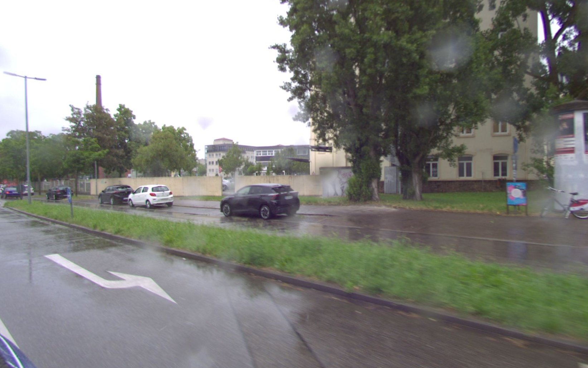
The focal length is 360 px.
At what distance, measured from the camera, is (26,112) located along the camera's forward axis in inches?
951

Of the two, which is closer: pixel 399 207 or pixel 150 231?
pixel 150 231

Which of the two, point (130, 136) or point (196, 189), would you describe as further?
point (130, 136)

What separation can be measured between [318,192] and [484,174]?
48.4 feet

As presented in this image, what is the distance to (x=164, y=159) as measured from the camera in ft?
121

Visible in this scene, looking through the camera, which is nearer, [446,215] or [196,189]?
[446,215]

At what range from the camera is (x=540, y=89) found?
24.8 metres

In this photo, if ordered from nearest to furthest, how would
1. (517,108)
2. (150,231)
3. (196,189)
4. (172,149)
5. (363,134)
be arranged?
(150,231) → (363,134) → (517,108) → (196,189) → (172,149)

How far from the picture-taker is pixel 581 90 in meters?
20.6

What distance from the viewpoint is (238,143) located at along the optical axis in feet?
136

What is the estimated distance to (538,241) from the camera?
29.9 feet

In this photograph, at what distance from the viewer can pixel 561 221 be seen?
11.8m

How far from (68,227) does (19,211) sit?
10686 millimetres

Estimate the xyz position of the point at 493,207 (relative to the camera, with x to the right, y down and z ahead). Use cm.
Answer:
(845, 98, 1500)

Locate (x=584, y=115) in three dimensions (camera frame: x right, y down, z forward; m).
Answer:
(10.41, -2.38, 12.63)

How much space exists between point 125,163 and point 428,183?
49979mm

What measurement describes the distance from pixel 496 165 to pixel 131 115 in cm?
5372

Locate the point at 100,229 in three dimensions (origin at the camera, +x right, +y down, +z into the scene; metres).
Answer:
(-5.98, 1.35, 11.15)

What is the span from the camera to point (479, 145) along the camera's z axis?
103 feet

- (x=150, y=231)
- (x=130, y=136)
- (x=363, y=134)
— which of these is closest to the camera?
(x=150, y=231)

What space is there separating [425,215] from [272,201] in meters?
6.34

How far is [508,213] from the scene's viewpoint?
13936 millimetres

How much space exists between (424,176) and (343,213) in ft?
20.9
